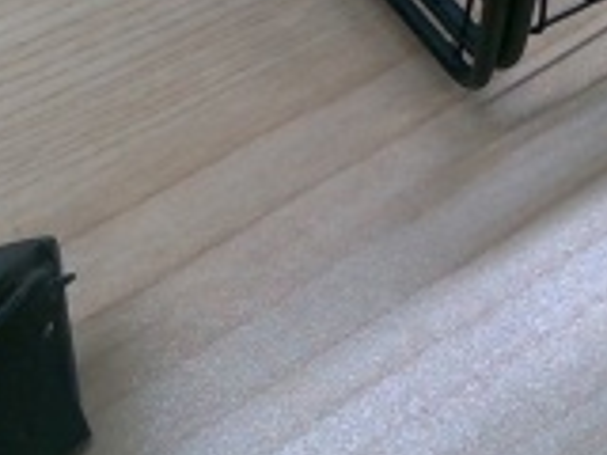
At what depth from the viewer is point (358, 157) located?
113 mm

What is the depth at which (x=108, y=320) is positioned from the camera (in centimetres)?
10.6

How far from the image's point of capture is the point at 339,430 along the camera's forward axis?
97mm

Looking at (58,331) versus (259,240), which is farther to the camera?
(259,240)

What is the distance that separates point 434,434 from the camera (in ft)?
0.313

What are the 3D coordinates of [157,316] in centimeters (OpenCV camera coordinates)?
(-1.8, 1.1, 10.6)

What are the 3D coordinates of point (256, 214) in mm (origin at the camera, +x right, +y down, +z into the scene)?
(-6, -2, 111)

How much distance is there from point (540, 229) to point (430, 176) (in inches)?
0.64

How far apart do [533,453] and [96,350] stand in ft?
0.178

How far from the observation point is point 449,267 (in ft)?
0.343

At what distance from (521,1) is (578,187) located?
0.028m

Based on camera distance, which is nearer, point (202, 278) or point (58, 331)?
point (58, 331)

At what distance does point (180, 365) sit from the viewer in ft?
0.336

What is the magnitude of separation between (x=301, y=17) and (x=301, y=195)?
0.101 feet

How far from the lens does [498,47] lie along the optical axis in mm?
100

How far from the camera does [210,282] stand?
10.7 cm

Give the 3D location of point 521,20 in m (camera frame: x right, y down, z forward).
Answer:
(0.026, -0.025, 0.097)

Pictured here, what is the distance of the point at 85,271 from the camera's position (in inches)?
4.30

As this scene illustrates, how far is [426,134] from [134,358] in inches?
1.92
